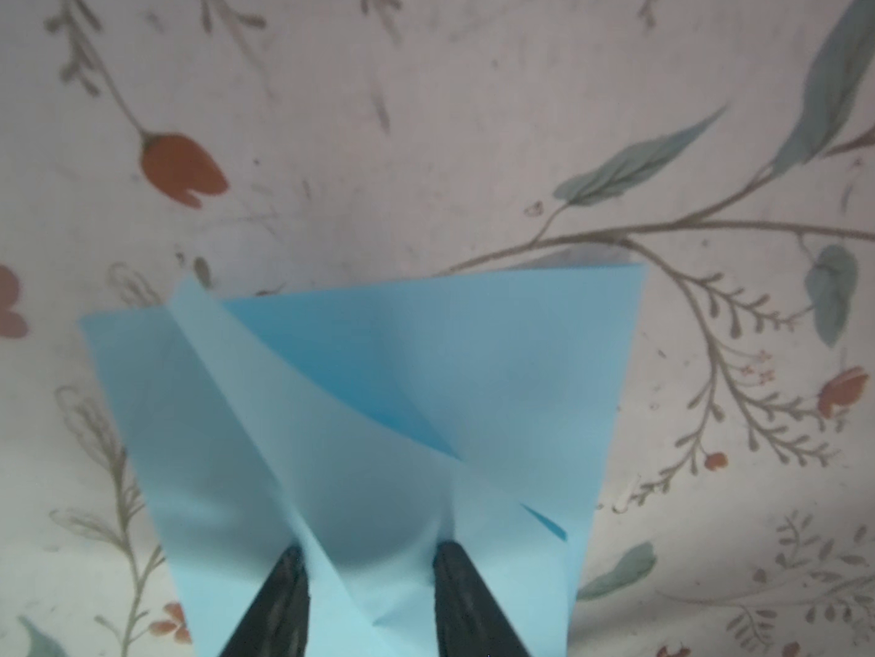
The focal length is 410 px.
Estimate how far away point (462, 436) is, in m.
0.086
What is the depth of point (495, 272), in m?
0.073
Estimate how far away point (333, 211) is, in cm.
6.6
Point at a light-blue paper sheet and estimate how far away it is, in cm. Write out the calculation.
Location: (363, 423)
Endpoints: (144, 497), (601, 482)
Apparent size = sqrt((601 - 144)^2 + (497 - 482)^2) = 457 px
Physical size ≈ 9.9 cm
Depth = focal length * physical size / apparent size = 410 * 9.9 / 457 = 8.9 cm
